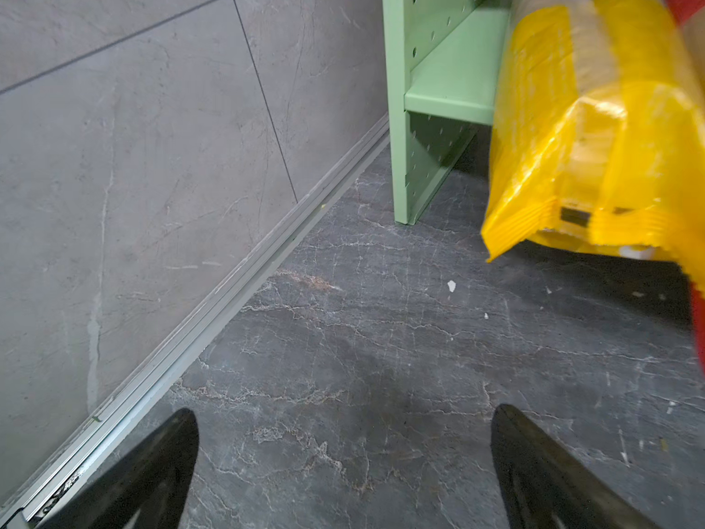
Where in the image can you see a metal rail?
(237,302)

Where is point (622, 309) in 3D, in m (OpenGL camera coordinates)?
(0.192, -0.030, -0.227)

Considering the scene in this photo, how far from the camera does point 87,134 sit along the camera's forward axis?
0.674 feet

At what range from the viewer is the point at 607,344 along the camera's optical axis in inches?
8.42

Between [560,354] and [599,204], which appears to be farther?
[560,354]

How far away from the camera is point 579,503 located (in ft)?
0.214

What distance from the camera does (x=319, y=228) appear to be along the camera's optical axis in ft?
1.045

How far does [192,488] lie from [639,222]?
257 millimetres

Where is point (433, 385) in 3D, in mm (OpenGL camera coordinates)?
(54, -76, -211)

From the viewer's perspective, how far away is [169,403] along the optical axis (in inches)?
8.99

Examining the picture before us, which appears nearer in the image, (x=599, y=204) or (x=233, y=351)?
(x=599, y=204)

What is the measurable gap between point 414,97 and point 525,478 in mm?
188

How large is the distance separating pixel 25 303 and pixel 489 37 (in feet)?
1.253

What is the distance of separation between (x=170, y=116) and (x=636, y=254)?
0.993 feet

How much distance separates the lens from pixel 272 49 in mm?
302

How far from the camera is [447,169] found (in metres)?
0.330

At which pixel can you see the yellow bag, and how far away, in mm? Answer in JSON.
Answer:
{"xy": [595, 150], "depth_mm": 94}

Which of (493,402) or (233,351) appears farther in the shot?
(233,351)

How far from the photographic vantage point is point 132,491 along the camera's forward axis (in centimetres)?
6.9
